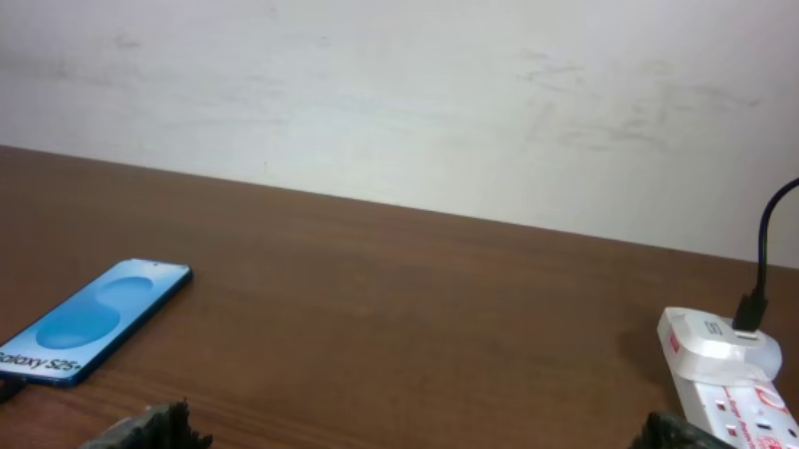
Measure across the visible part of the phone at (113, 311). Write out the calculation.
True size ≈ 15.5 cm
Edges: (21, 377), (180, 265)
Apparent size = √((180 − 21)² + (377 − 265)²) = 194 px
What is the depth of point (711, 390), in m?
0.33
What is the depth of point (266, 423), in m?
0.31
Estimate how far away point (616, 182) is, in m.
0.58
